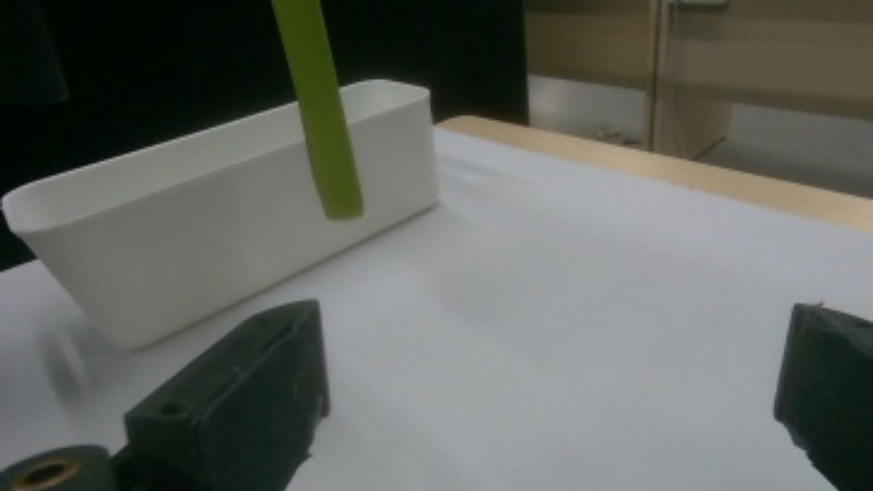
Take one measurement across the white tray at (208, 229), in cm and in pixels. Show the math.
True span ≈ 25.6 cm
Edges: (55, 274), (434, 157)
Span in the image = √((434 - 55)² + (274 - 157)²) = 397 px
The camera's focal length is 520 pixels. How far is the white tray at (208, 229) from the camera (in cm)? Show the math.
Distance from the camera = focal length · true span / span in the image = 520 · 25.6 / 397 = 33.5 cm
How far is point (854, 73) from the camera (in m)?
1.340
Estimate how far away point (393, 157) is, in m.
0.400
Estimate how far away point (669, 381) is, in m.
0.269
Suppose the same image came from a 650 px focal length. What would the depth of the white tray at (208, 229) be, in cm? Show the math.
Distance from the camera = focal length · true span / span in the image = 650 · 25.6 / 397 = 41.9 cm
